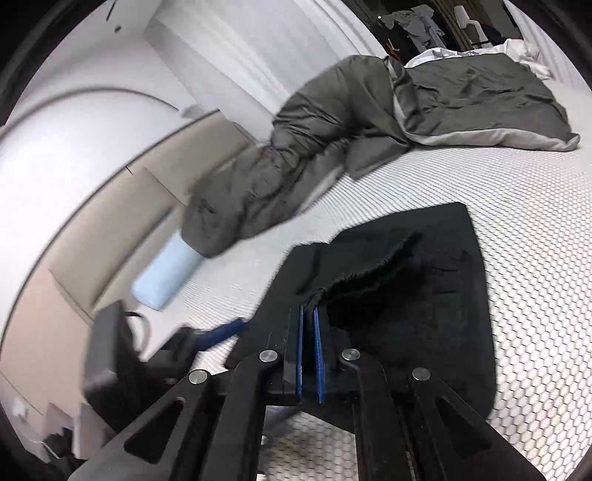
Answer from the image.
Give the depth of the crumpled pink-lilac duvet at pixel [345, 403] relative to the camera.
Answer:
This image doesn't seem to have a crumpled pink-lilac duvet in it.
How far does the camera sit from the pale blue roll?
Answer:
Its depth is about 35.1 inches.
